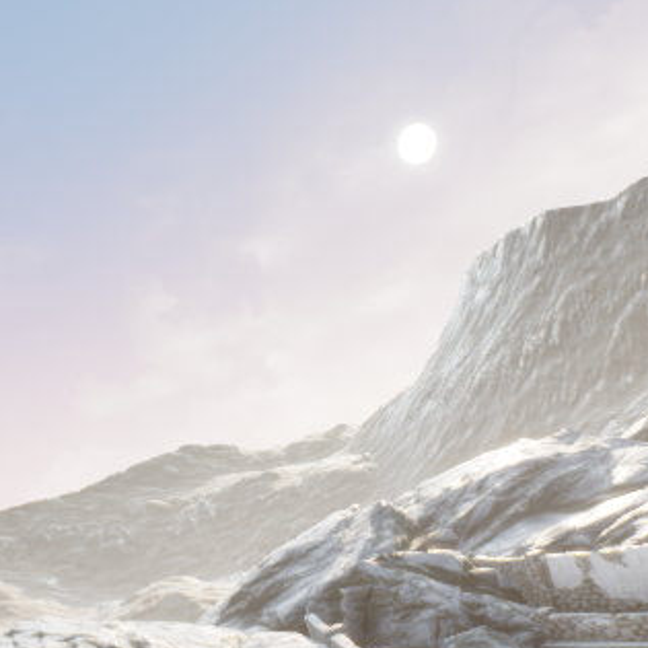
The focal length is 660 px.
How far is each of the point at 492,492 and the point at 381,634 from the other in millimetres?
13266

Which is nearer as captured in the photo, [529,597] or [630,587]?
[630,587]

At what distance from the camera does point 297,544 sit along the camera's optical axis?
37.3 metres

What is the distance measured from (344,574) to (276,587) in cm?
750

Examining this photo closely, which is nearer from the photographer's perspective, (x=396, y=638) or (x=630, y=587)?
(x=630, y=587)

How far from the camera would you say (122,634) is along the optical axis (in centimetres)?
2429

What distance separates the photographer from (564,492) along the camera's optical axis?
122ft

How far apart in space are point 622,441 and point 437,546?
44.1 ft

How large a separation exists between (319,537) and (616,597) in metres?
16.6

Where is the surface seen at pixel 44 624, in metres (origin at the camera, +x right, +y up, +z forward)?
(-12.20, -13.22, 25.74)

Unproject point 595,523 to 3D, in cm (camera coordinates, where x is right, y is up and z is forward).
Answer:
(1227, -962, 3169)

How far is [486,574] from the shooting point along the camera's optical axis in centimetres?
2829

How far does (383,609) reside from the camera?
27.2m

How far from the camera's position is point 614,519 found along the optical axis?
104ft

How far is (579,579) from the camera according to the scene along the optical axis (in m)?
25.4

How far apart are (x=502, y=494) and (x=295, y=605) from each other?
44.6 feet

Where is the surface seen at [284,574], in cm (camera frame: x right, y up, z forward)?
(-231, -1426, 3520)

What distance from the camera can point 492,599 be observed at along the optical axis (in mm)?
27330

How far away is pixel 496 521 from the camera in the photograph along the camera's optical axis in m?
35.9

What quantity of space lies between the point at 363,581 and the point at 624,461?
58.5ft
